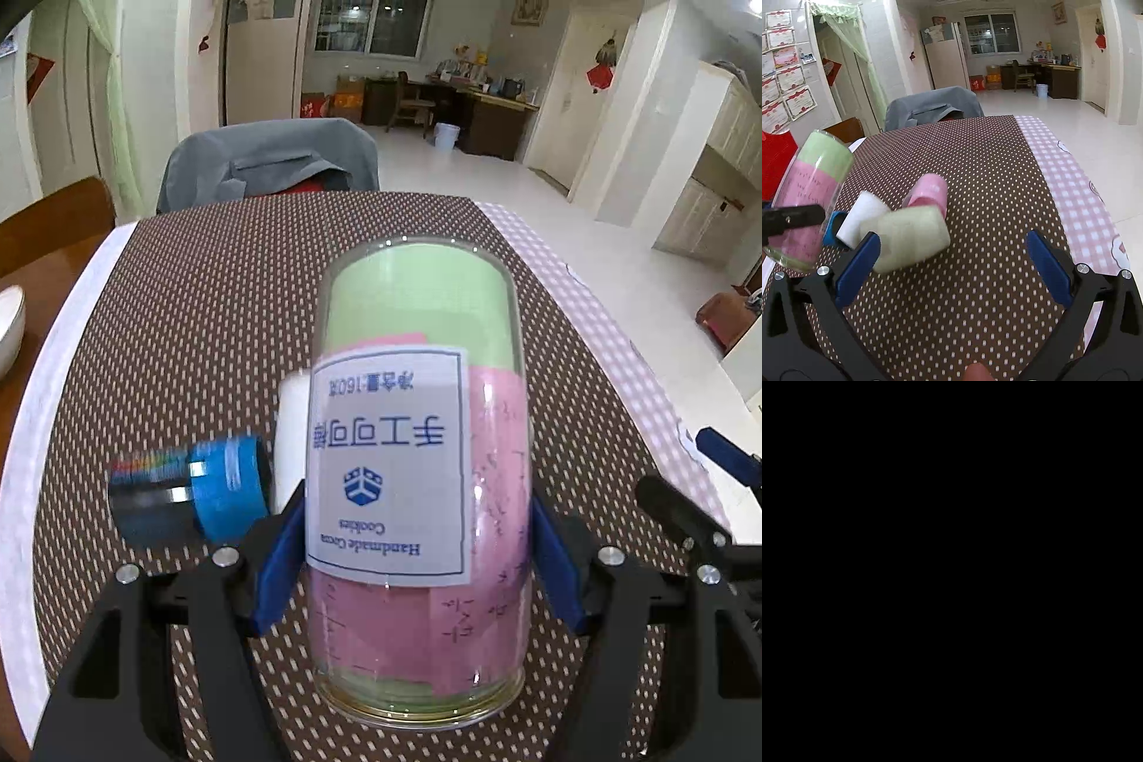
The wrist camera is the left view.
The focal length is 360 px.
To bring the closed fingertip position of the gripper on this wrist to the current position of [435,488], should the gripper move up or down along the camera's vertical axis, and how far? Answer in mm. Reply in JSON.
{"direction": "up", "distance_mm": 19}

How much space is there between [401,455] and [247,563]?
1.72 inches

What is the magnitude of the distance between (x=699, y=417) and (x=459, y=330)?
2045mm

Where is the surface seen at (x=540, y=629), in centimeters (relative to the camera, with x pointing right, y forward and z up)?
(10.9, 19.3, -17.7)

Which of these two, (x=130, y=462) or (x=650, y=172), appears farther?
(x=650, y=172)

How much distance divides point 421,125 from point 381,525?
4781 mm

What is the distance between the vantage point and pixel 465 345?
0.079m

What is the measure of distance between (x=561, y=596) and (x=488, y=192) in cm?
299.9

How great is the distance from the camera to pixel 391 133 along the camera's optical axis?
3.416m

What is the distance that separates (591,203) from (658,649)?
337.7cm

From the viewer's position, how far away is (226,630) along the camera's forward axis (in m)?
0.049

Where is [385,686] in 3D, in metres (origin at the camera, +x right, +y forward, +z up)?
(-0.001, 0.056, -0.065)

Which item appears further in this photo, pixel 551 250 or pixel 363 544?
pixel 551 250

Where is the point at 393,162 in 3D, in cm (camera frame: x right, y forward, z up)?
(6.7, 270.1, 187.8)

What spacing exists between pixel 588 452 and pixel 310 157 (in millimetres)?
774

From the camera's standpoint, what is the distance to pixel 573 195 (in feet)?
8.791

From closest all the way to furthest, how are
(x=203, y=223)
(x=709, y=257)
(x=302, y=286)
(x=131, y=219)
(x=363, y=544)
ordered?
1. (x=363, y=544)
2. (x=302, y=286)
3. (x=203, y=223)
4. (x=131, y=219)
5. (x=709, y=257)

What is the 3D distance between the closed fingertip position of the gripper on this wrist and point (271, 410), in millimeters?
190

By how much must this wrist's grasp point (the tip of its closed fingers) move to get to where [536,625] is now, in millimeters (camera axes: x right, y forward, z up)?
(94, 66, -134)

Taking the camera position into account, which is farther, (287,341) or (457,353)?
(287,341)

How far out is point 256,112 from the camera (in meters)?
2.622

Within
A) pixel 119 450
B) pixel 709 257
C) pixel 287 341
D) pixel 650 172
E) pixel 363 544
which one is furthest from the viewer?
pixel 709 257

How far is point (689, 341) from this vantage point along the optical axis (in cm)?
169.1

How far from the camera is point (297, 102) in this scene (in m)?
2.652

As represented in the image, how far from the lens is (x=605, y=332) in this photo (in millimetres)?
401

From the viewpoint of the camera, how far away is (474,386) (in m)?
0.075

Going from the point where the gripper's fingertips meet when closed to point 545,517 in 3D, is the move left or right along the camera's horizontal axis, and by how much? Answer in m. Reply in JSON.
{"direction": "right", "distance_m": 0.029}
